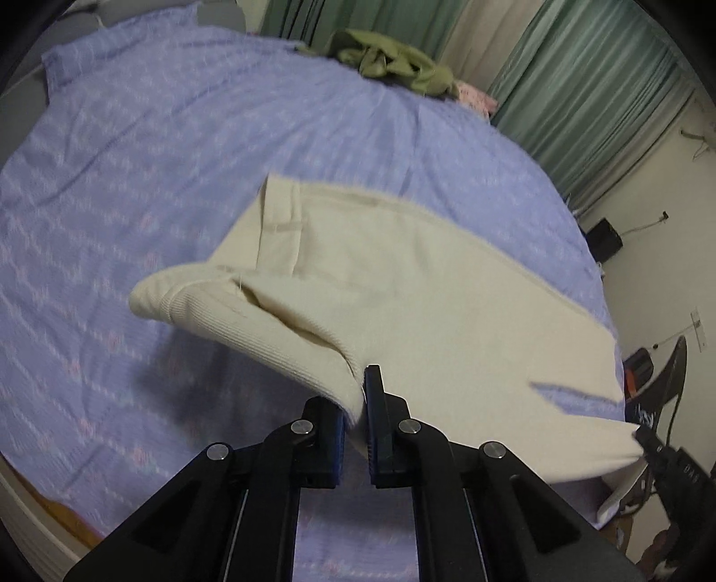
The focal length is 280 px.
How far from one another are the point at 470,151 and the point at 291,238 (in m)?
0.693

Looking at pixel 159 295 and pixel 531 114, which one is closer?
pixel 159 295

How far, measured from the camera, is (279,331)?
114 millimetres

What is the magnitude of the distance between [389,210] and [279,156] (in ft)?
0.661

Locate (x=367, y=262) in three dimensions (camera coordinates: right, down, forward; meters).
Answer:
(0.015, -0.048, 0.330)

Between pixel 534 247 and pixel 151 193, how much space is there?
2.519ft

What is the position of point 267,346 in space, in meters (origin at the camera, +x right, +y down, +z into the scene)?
(-0.036, 0.018, 0.108)

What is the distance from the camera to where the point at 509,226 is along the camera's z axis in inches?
21.10

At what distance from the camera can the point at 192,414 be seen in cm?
20.9

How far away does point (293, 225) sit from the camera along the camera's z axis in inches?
12.57

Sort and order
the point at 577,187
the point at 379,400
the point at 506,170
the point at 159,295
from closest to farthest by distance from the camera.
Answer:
the point at 379,400 → the point at 159,295 → the point at 506,170 → the point at 577,187

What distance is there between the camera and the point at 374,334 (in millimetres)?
286

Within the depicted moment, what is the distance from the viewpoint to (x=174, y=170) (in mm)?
318

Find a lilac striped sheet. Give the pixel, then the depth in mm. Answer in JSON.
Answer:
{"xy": [156, 156], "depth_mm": 317}

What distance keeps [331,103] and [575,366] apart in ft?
2.663

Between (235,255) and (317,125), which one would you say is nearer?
(235,255)

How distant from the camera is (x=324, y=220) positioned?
0.339m

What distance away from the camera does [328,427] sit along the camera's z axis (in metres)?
0.081
